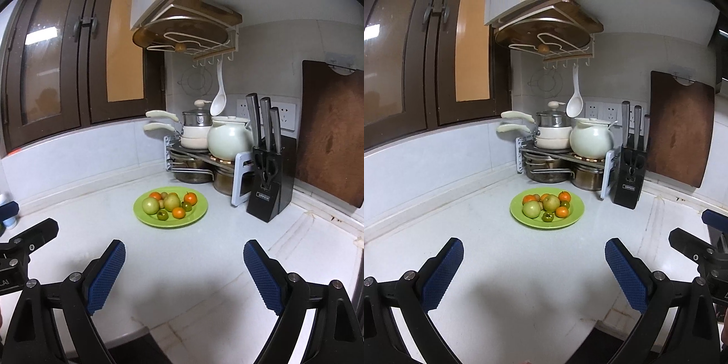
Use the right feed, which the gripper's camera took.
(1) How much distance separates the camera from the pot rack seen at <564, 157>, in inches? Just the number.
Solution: 23.5
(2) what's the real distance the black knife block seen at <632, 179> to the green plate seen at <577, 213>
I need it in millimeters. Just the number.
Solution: 212
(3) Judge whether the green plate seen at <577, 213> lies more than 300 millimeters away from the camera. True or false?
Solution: true
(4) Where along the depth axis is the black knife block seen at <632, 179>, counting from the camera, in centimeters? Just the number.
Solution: 50.4
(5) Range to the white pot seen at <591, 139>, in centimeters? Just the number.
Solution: 51.9
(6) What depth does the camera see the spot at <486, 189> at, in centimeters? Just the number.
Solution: 63.9
